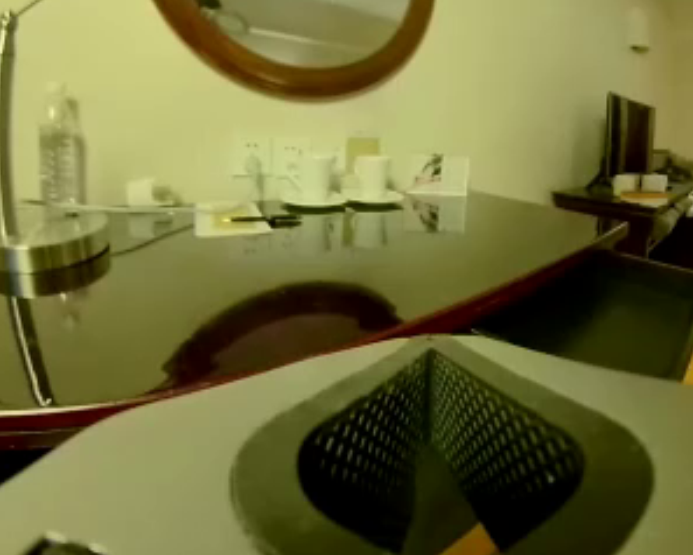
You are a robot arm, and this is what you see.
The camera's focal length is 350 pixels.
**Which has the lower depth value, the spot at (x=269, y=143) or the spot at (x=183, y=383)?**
The spot at (x=183, y=383) is closest.

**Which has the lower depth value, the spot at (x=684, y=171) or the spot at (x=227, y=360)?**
The spot at (x=227, y=360) is closest.

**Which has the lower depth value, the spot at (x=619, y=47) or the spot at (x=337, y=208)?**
The spot at (x=337, y=208) is closest.

